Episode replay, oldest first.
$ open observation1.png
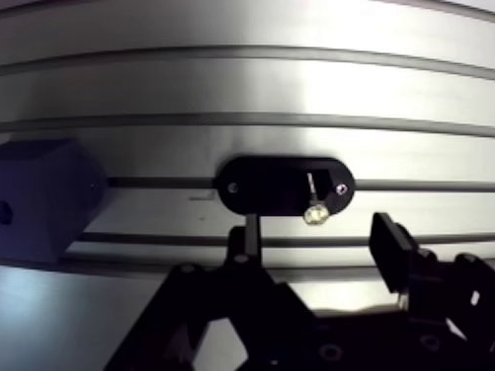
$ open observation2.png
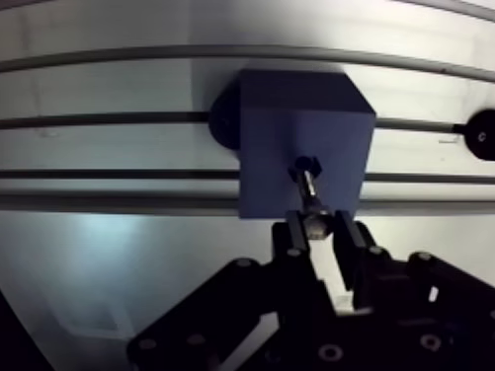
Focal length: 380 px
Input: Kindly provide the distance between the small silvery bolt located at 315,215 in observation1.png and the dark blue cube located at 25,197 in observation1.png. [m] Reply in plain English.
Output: They're about 0.194m apart.
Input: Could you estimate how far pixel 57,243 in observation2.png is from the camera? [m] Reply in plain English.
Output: I'd say 0.328m.
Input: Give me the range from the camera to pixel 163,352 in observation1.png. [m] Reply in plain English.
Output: 0.090m from the camera.
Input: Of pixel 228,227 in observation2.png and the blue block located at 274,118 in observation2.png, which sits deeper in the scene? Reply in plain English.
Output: That would be pixel 228,227 in observation2.png.
